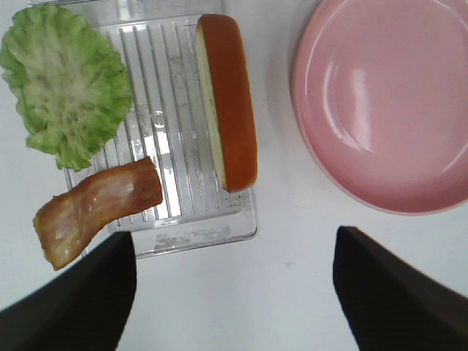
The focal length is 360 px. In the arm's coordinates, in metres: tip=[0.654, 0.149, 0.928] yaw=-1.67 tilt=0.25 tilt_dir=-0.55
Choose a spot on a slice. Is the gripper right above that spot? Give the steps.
Slice: at (115, 193)
Going straight down, the gripper lands at: (203, 163)
Gap right in the picture ≈ -0.073 m
Gap up in the picture ≈ -0.025 m
Picture right, in the arm's axes = (cos(yaw), sin(yaw)) = (cos(-1.67), sin(-1.67)) = (-0.099, -0.995)
Picture up, in the arm's axes = (-sin(yaw), cos(yaw)) = (0.995, -0.099)
Move = gap right × picture right + gap up × picture up = -0.073 × (-0.099, -0.995) + (-0.025) × (0.995, -0.099) = (-0.018, 0.075) m
Goal = tip + move = (0.654, 0.149) + (-0.018, 0.075) = (0.636, 0.224) m
Distance to move = √((-0.018)² + 0.075²) = 0.077 m
Lined up (within 0.02 m)? 0.077 ≥ 0.02, so no
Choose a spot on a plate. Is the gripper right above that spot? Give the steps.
Plate: at (381, 71)
Going straight down, the gripper lands at: (203, 163)
Gap right in the picture ≈ 0.155 m
Gap up in the picture ≈ 0.083 m
Picture right, in the arm's axes = (cos(yaw), sin(yaw)) = (cos(-1.67), sin(-1.67)) = (-0.099, -0.995)
Picture up, in the arm's axes = (-sin(yaw), cos(yaw)) = (0.995, -0.099)
Move = gap right × picture right + gap up × picture up = 0.155 × (-0.099, -0.995) + 0.083 × (0.995, -0.099) = (0.067, -0.162) m
Goal = tip + move = (0.654, 0.149) + (0.067, -0.162) = (0.721, -0.013) m
Distance to move = √(0.067² + (-0.162)²) = 0.175 m
Lined up (within 0.02 m)? 0.175 ≥ 0.02, so no
